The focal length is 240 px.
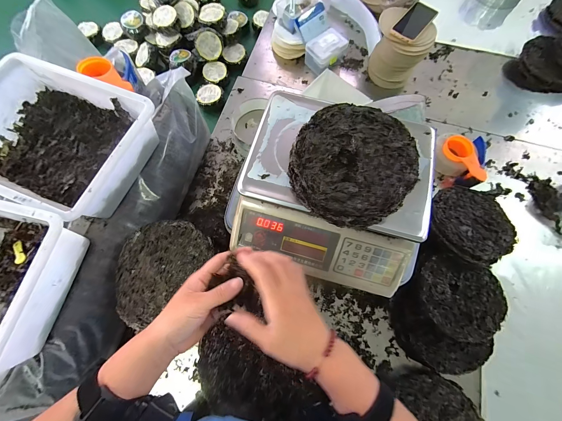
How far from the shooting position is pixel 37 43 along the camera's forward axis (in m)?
0.654

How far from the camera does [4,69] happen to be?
1.661 ft

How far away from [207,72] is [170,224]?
1.437m

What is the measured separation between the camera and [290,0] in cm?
79.2

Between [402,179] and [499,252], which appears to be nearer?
[402,179]

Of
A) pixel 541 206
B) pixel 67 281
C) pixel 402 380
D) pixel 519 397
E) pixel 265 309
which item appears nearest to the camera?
pixel 265 309

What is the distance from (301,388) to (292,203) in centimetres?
28.9

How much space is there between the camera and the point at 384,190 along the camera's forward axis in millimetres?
364

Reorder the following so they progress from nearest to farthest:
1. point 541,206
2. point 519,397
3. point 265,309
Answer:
point 265,309, point 519,397, point 541,206

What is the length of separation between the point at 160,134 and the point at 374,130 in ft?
1.647

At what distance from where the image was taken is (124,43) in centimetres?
159.5

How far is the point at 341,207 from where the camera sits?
362 millimetres

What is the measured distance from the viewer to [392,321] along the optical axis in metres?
0.605

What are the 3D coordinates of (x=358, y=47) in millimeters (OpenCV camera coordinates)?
(286, -597, 878)

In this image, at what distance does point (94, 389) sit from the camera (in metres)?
0.243

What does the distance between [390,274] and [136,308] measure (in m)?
0.471

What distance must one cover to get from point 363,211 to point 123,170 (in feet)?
1.539

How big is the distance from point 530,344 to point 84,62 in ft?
4.478

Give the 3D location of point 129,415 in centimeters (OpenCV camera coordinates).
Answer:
(-15.9, 21.6, 25.2)

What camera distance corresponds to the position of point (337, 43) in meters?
0.780

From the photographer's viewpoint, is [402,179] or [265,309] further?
[402,179]

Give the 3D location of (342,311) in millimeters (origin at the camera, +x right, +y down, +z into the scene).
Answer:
(159, 260, 617)
